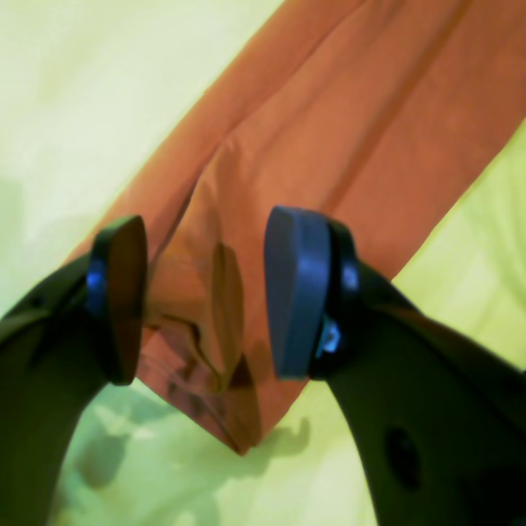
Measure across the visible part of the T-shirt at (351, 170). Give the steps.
Actual size ≈ 13.1 cm
Edge pixels: (228, 69), (429, 234)
Size in pixels = √((429 - 228)² + (234 - 69)²) = 260 px
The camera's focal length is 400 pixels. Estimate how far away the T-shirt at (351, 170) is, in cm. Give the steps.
Distance from the camera = focal length · actual size / size in pixels = 400 · 13.1 / 260 = 20.2 cm
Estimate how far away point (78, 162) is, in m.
0.163
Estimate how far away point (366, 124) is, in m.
0.197
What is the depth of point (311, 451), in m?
0.193
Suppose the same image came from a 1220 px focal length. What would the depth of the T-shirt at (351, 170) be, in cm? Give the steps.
Distance from the camera = focal length · actual size / size in pixels = 1220 · 13.1 / 260 = 61.5 cm
